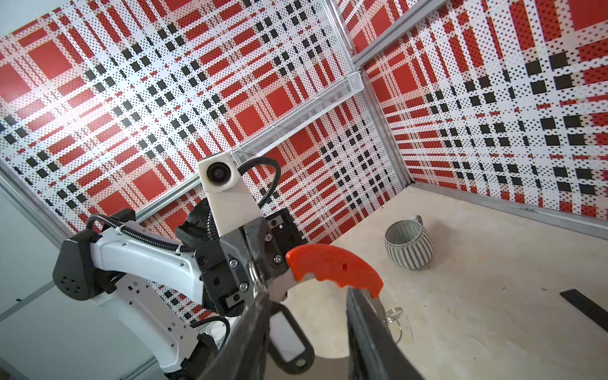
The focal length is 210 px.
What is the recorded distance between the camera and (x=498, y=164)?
513 mm

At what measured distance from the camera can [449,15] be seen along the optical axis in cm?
41.6

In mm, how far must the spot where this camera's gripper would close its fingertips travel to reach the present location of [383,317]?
167

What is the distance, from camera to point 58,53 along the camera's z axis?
0.56 m

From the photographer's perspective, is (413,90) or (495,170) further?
(413,90)

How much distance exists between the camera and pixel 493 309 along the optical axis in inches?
13.66

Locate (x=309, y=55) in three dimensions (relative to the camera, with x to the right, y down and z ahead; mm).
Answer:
(8, -406, 710)

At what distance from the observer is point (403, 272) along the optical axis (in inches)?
19.62

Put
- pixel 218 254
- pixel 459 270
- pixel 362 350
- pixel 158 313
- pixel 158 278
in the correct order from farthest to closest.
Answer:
pixel 459 270, pixel 158 313, pixel 158 278, pixel 218 254, pixel 362 350

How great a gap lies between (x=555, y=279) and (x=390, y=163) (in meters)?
0.56

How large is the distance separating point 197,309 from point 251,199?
0.74m

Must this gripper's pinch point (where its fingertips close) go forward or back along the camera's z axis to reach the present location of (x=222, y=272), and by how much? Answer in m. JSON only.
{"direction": "forward", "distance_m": 0.112}

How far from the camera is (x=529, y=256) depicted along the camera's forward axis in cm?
38.2

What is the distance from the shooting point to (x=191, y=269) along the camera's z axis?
0.973 ft

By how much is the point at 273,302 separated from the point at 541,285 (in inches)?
17.47

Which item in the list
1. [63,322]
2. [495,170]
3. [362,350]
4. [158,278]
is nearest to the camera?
[362,350]

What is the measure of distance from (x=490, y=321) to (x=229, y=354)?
445 mm

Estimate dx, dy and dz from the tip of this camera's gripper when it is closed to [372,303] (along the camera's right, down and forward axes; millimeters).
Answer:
(60, 50, 99)

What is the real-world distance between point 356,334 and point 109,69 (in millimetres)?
849

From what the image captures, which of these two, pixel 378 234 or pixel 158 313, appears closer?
pixel 158 313

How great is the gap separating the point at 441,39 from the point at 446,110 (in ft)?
0.53

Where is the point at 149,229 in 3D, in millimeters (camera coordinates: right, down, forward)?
(-508, 132, 680)

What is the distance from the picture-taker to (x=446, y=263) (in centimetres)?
45.7

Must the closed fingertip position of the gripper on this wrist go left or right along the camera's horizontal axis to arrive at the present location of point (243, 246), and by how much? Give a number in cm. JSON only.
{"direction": "left", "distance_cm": 5.1}

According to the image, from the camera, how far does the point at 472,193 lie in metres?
0.60

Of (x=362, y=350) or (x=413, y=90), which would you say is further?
(x=413, y=90)

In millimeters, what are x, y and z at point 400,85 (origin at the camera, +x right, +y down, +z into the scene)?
(274, -279, 628)
